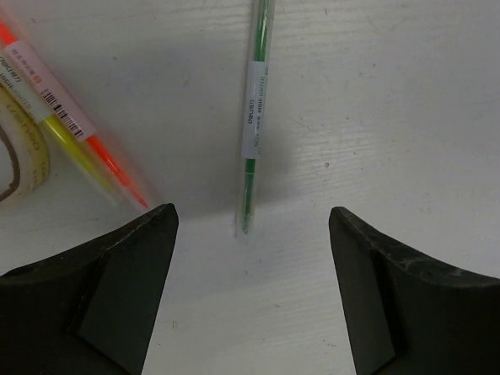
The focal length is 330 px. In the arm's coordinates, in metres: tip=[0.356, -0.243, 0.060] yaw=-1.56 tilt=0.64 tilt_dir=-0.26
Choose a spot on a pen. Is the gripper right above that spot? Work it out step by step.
Pen: pixel (19, 50)
Where the gripper would land: (241, 187)
Gap right in the picture ≈ -0.097 m
Gap up in the picture ≈ 0.071 m
Picture right, in the arm's axes = (cos(yaw), sin(yaw)) = (cos(-1.56), sin(-1.56)) = (0.011, -1.000)
Picture up, in the arm's axes = (-sin(yaw), cos(yaw)) = (1.000, 0.011)
Move = gap right × picture right + gap up × picture up = -0.097 × (0.011, -1.000) + 0.071 × (1.000, 0.011) = (0.070, 0.098) m
Goal = tip + move = (0.356, -0.243) + (0.070, 0.098) = (0.426, -0.145) m
Distance to move = √(0.070² + 0.098²) = 0.120 m
Lined up (within 0.02 m)? 0.120 ≥ 0.02, so no
